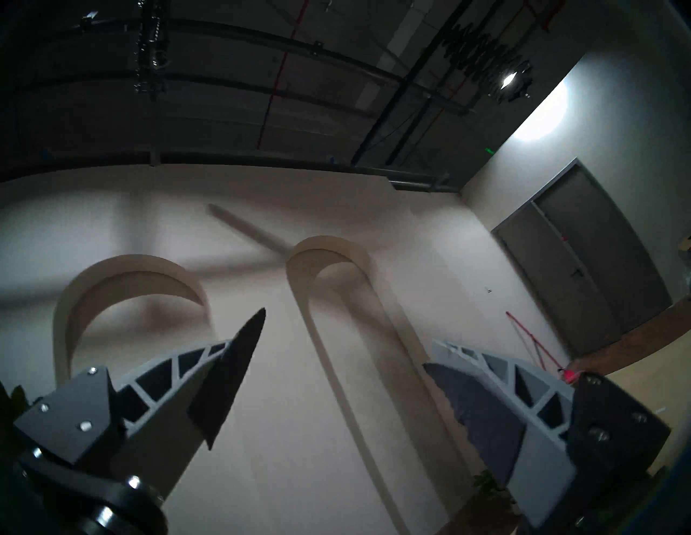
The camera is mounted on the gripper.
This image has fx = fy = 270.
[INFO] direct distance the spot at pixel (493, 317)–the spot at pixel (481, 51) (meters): 2.54
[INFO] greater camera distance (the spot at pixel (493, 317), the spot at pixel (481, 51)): spot at pixel (493, 317)
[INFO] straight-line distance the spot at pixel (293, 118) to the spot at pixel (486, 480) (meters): 4.71
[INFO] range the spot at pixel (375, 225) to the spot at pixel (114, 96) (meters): 3.11
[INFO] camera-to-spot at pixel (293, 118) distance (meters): 3.88
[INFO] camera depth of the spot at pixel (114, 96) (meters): 2.20
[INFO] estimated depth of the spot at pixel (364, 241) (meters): 2.25
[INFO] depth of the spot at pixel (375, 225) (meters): 2.45
